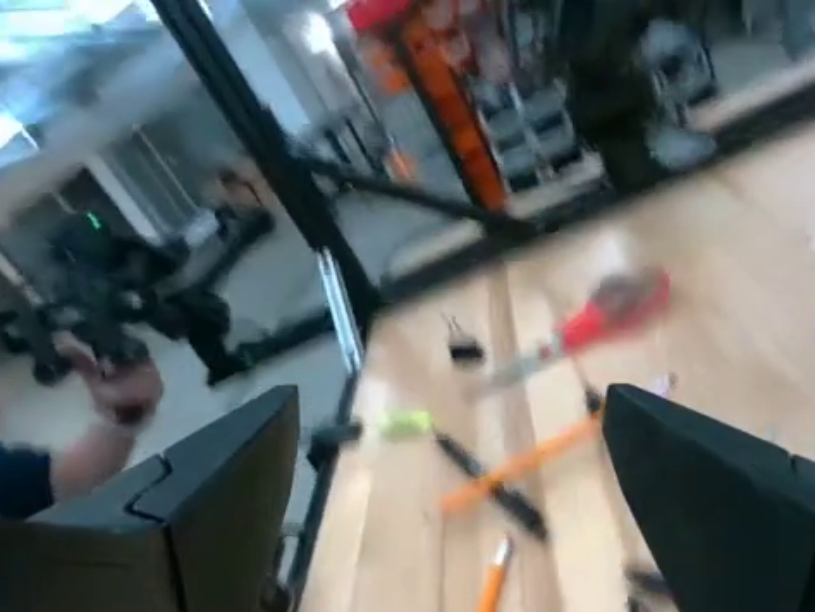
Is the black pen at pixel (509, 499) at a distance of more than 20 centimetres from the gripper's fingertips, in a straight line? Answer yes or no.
yes
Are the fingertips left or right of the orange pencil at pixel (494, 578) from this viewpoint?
left
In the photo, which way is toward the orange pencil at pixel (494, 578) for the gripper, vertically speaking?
down
